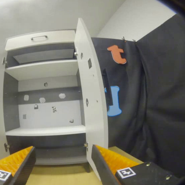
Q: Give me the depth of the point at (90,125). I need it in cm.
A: Approximately 44.6 cm
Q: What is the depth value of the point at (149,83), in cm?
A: Approximately 101.8 cm
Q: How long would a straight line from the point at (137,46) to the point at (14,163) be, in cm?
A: Approximately 143.6 cm
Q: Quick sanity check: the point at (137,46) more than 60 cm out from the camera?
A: Yes
